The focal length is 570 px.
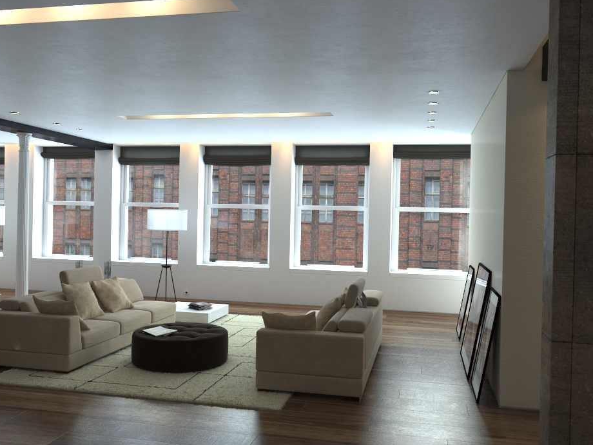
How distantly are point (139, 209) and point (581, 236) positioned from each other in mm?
9840

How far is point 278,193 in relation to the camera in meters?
10.7

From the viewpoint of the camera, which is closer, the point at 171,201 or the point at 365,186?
the point at 365,186

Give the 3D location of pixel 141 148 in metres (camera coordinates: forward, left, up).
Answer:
(11.59, 3.14, 1.50)

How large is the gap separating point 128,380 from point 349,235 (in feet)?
19.3

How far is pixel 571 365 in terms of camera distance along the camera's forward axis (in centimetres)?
306

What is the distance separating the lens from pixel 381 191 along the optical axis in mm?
10263

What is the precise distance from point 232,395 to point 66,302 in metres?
2.04

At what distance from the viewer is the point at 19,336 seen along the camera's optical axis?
590 cm

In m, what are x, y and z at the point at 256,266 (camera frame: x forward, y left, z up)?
(11.02, 0.78, -0.84)

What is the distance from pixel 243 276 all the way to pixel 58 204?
14.5 ft

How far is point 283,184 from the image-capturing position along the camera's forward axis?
1065cm

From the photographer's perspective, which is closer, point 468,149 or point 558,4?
point 558,4

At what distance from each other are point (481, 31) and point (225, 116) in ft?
14.8

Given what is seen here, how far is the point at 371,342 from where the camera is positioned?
6.00 m

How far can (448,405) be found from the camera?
16.8 feet

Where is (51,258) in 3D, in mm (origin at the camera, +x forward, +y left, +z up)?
(11736, 5007, -745)

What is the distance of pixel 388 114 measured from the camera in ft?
24.2

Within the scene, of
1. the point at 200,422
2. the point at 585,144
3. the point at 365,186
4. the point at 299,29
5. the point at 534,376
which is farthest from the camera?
the point at 365,186

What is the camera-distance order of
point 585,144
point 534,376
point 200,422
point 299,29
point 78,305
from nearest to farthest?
point 585,144 → point 299,29 → point 200,422 → point 534,376 → point 78,305

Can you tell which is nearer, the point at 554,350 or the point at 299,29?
the point at 554,350

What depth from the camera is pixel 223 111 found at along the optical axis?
24.4 feet

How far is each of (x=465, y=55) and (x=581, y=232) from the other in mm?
2114
